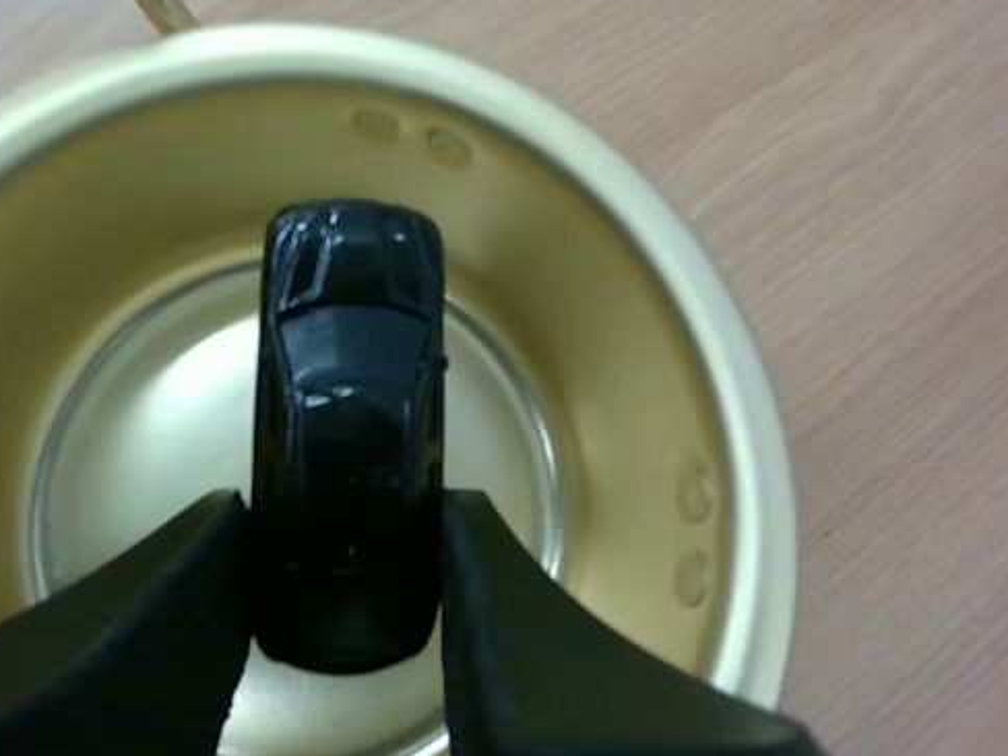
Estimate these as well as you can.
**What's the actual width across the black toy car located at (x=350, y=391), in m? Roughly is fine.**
Best guess: 0.03 meters.

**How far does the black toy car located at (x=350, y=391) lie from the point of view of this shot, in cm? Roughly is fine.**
Looks like 11 centimeters.

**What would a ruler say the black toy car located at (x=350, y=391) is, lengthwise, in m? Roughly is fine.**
It comes to about 0.07 meters.

